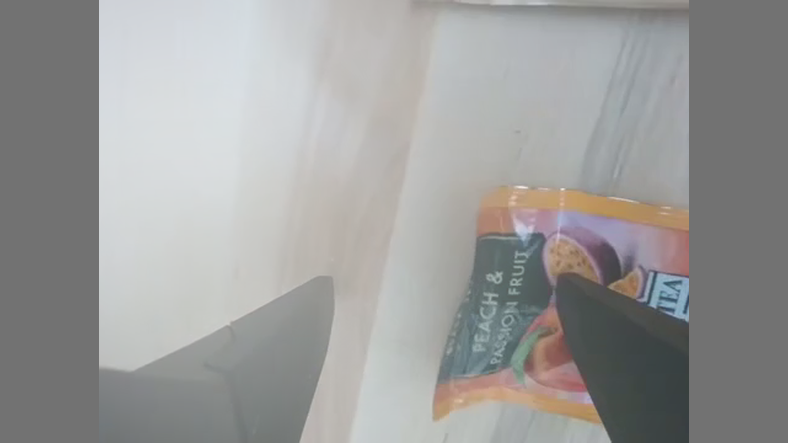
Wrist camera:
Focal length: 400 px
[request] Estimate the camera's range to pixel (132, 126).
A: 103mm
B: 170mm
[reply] A
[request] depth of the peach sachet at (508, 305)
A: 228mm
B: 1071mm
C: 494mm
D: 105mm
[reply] D
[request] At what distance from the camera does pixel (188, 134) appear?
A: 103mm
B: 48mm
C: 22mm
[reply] A
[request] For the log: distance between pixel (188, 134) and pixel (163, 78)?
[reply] 14mm
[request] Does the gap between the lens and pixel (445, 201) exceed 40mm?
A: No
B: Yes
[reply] B
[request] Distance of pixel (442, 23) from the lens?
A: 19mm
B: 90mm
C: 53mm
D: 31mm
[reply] B
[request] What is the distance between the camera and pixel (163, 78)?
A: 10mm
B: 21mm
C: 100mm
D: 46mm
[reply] C
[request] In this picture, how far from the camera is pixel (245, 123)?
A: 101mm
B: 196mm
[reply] A
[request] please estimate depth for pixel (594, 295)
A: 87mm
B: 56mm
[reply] A
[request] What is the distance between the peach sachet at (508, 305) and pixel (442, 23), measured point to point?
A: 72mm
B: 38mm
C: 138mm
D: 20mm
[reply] A
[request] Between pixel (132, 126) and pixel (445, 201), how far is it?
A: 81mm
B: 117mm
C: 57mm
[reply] A
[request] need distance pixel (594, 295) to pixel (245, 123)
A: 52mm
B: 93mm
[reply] B
